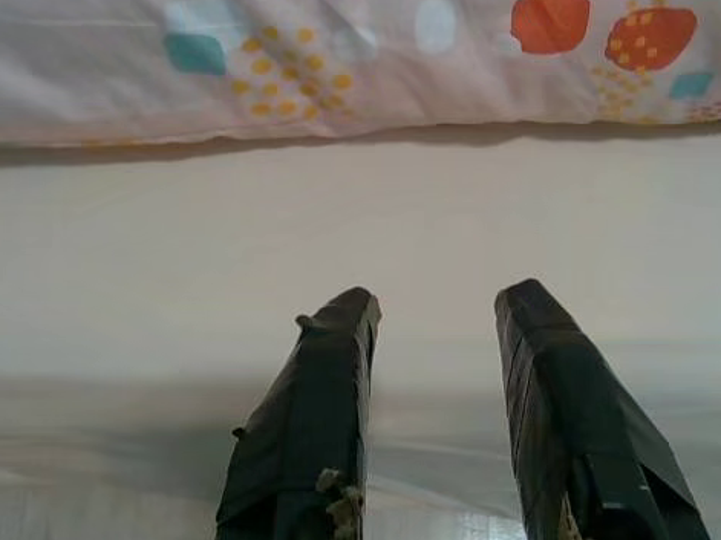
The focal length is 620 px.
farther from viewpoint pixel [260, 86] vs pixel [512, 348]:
pixel [260, 86]
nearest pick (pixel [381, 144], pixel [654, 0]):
pixel [654, 0]
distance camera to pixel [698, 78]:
28.5 cm
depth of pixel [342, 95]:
30.0 cm
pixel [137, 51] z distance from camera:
28.0 cm
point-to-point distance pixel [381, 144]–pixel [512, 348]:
23.2 cm
